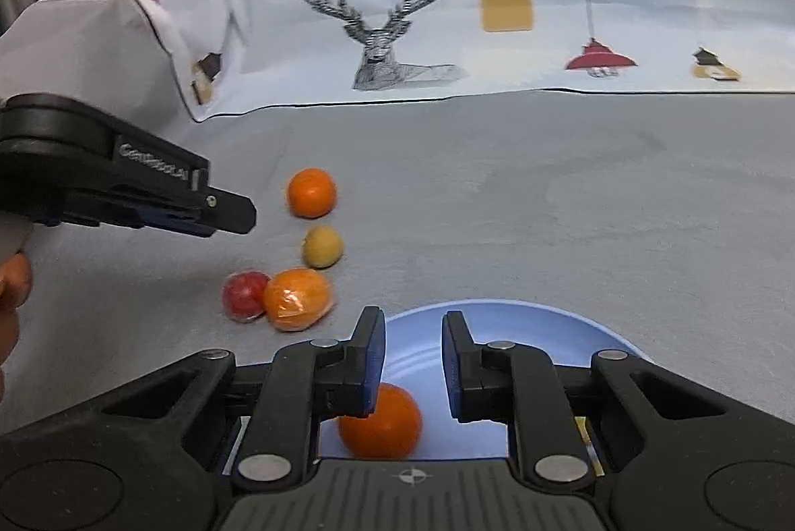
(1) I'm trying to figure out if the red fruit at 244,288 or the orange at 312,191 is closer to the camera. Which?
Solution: I'd say the red fruit.
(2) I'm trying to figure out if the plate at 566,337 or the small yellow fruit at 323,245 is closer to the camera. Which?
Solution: I'd say the plate.
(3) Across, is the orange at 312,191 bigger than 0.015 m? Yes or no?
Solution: Yes
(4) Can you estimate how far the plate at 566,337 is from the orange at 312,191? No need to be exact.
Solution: Looks like 8 in.
